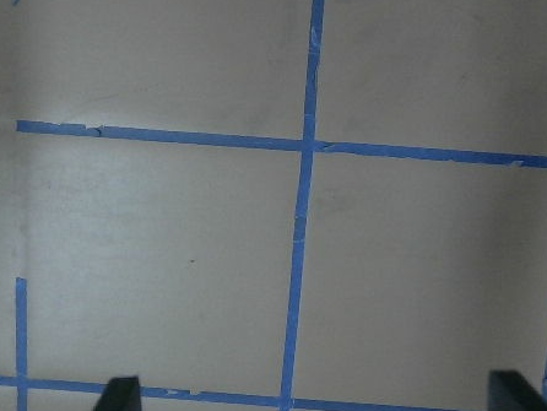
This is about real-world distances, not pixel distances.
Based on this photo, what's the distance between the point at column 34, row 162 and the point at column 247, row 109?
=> ~189 mm
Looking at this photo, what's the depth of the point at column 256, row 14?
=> ~462 mm
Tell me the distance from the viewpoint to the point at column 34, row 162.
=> ~491 mm
